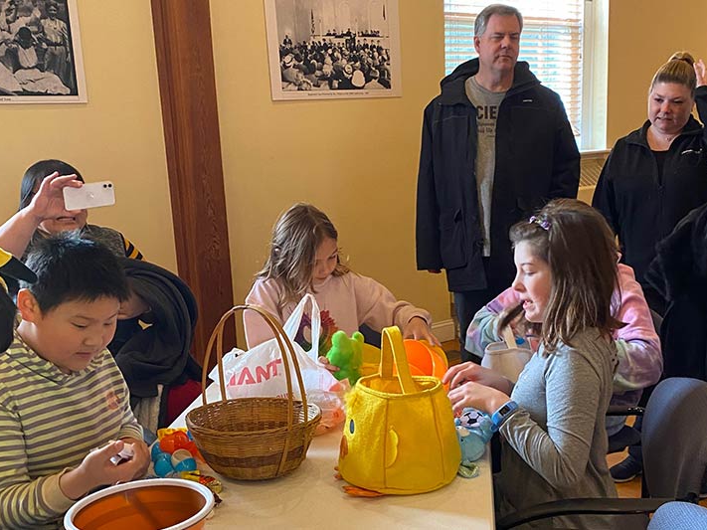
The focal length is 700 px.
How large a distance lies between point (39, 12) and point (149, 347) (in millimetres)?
1497

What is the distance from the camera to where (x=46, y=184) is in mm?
1742

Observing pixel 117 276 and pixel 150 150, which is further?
pixel 150 150

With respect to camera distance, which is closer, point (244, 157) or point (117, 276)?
point (117, 276)

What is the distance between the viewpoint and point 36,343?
1.22m

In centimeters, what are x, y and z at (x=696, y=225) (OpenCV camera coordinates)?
(102, -12, 209)

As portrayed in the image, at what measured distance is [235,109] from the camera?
3.18 m

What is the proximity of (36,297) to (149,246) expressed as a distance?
1868mm

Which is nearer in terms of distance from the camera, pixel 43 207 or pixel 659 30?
pixel 43 207

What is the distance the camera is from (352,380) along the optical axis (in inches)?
66.2

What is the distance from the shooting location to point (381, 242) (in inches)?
148

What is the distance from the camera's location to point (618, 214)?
2850 millimetres

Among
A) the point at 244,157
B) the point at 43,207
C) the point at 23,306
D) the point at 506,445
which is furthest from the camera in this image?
the point at 244,157

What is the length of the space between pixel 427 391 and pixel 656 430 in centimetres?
59

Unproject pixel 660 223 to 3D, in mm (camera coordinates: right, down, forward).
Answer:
(1185, -161, 2699)

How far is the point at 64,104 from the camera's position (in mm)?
2762

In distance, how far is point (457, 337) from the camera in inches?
163

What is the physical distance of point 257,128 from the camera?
325 cm

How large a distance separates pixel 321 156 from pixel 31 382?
243cm

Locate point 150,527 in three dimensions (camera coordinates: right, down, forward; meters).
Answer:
(-0.30, 0.38, 1.02)

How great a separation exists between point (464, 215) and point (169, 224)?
129cm

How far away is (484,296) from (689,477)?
57.1 inches

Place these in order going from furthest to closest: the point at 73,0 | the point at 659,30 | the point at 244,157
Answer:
the point at 659,30, the point at 244,157, the point at 73,0
